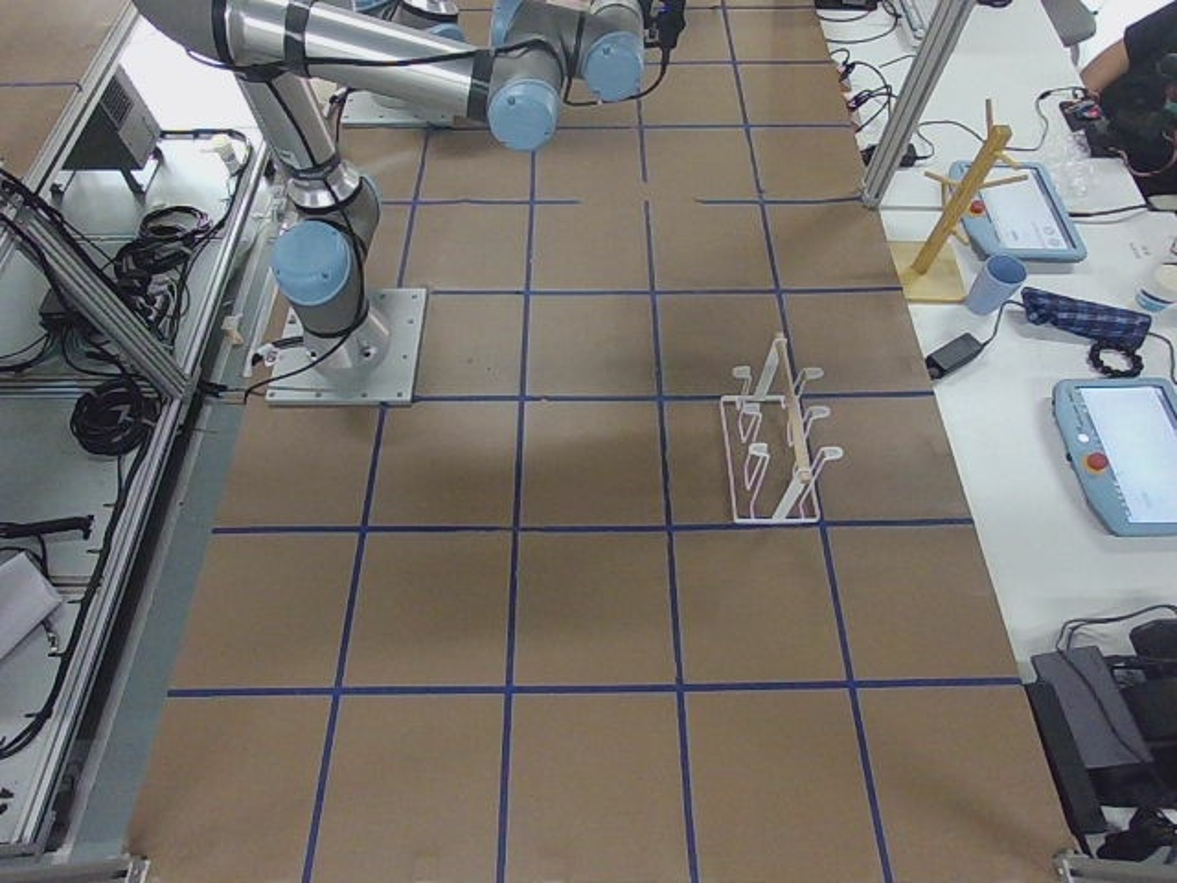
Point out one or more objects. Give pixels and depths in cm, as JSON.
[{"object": "white paper cup", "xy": [1157, 291], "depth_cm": 131.0}, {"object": "blue cup on desk", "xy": [1001, 275], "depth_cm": 130.9}, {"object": "blue plaid cloth pouch", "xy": [1076, 315], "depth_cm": 130.7}, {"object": "aluminium frame post", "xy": [931, 65], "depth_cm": 113.9}, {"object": "white wire cup rack", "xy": [775, 464], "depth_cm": 111.4}, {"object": "black power adapter", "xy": [955, 352], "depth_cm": 129.2}]
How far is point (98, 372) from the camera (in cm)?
197.7
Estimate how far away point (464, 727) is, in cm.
92.2
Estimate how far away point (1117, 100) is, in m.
1.773
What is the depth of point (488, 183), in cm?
144.8
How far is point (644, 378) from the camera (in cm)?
120.1
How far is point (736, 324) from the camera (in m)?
1.260
